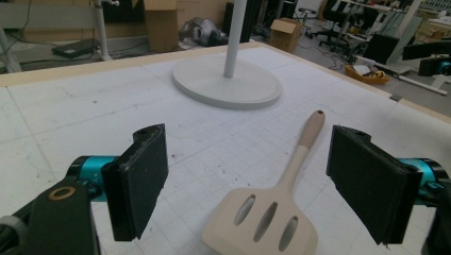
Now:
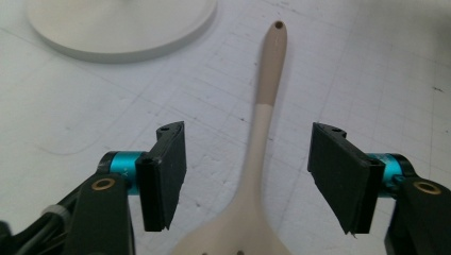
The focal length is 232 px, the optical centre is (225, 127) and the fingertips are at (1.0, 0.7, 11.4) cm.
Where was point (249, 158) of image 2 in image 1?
[287, 172]
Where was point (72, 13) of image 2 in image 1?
[196, 76]
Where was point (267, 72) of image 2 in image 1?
[308, 133]
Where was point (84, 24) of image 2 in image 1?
[201, 83]
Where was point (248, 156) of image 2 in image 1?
[286, 171]
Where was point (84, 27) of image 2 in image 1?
[201, 84]
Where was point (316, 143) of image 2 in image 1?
[337, 146]
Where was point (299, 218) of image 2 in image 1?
[317, 214]
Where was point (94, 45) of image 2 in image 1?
[205, 92]
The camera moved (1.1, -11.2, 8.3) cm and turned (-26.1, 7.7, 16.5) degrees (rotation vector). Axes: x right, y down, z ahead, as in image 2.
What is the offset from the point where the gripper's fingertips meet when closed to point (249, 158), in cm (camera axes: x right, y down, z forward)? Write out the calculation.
In image 1: (287, 172)
Lens distortion: small
With the camera's turn undone = (287, 172) rotated by (26.1, -7.7, -16.5) degrees = (251, 50)
Shift in y = 50 - 158 = -108 px
Pixels from centre = 50 - 127 = -77 px
Depth = (focal length × move down - pixels from centre × move ahead) / shift = (232 × (-11.2) - (-77) × 8.3) / (-108) = (-2598.4 - (-639.1)) / (-108) = -1959.3 / (-108) = 18.1 cm
Right of the camera = (x - centre x) × depth / focal length = (249 - 225) × 18.1 / 232 = 1.9 cm
Down from the camera = (y - centre y) × depth / focal length = (158 - 127) × 18.1 / 232 = 2.4 cm
Offset = (right, down, depth) - fingertips = (1.9, 2.4, 18.1) - (1.0, 0.7, 11.4) = (0.9, 1.7, 6.7) cm
Between the fingers? no
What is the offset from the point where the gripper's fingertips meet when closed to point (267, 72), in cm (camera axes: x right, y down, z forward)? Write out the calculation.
In image 1: (308, 133)
Lens distortion: small
With the camera's turn undone = (308, 133) rotated by (26.1, -7.7, -16.5) degrees = (264, 2)
Shift in y = 2 - 72 = -70 px
Pixels from centre = 2 - 127 = -125 px
Depth = (focal length × move down - pixels from centre × move ahead) / shift = (232 × (-11.2) - (-125) × 8.3) / (-70) = (-2598.4 - (-1037.5)) / (-70) = -1560.9 / (-70) = 22.3 cm
Right of the camera = (x - centre x) × depth / focal length = (267 - 225) × 22.3 / 232 = 4.0 cm
Down from the camera = (y - centre y) × depth / focal length = (72 - 127) × 22.3 / 232 = -5.3 cm
Offset = (right, down, depth) - fingertips = (4.0, -5.3, 22.3) - (1.0, 0.7, 11.4) = (3.0, -6.0, 10.9) cm
Between the fingers? no
